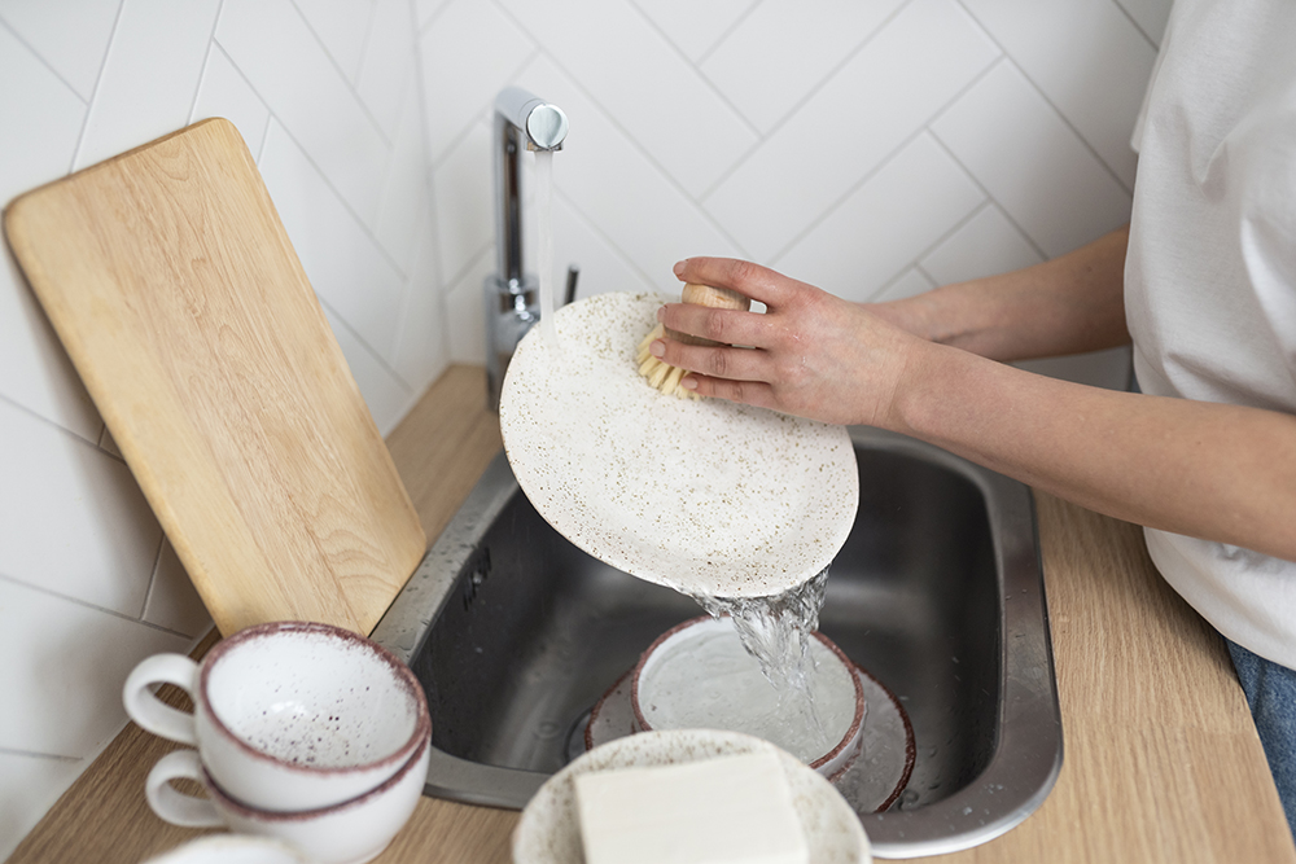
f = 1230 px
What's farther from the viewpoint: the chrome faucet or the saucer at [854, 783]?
the chrome faucet
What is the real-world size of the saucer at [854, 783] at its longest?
0.184 m
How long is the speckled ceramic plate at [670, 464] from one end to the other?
0.201 m
